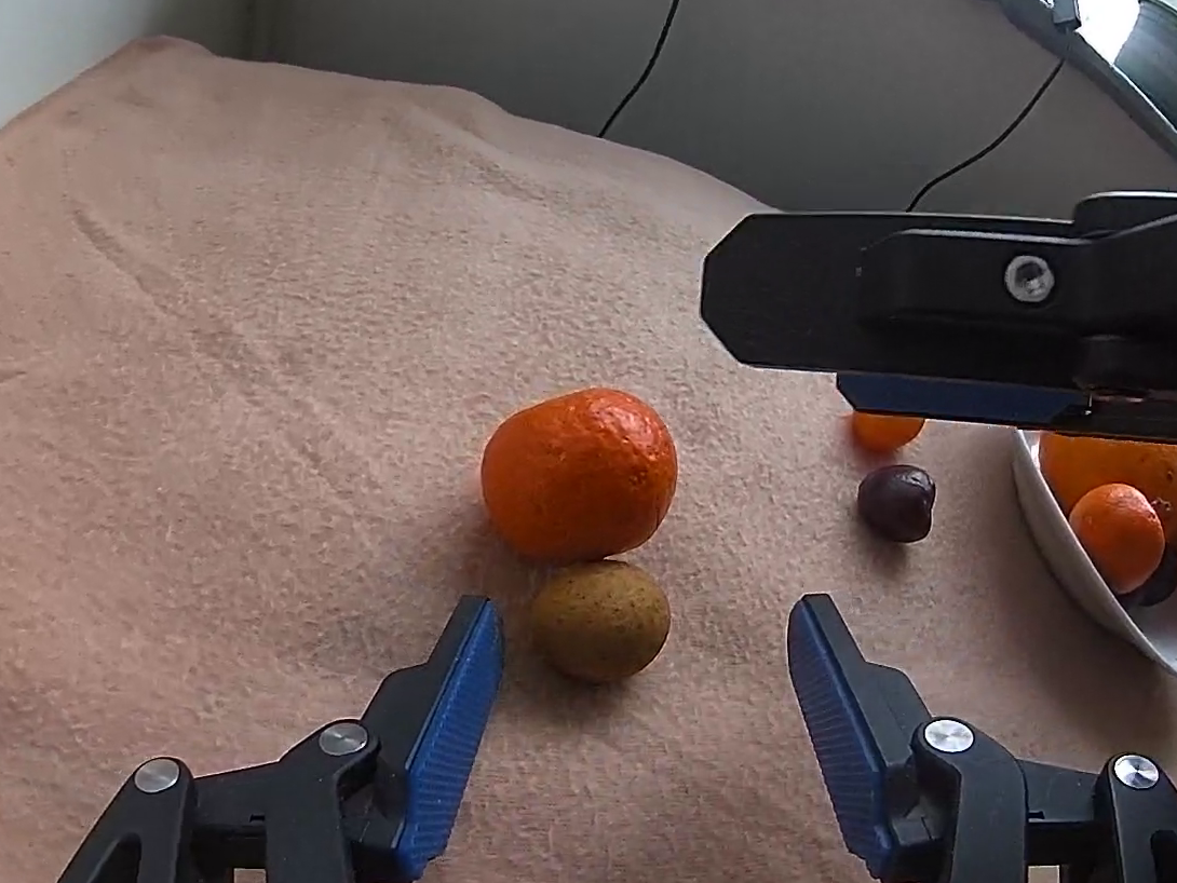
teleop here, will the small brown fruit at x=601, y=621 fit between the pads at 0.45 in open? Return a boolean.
false
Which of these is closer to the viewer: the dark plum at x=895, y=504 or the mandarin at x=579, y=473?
the mandarin
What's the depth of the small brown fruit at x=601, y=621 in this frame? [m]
approx. 0.120 m
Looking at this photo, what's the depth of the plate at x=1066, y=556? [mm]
approx. 184 mm
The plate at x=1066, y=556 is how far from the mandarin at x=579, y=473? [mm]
approx. 165 mm
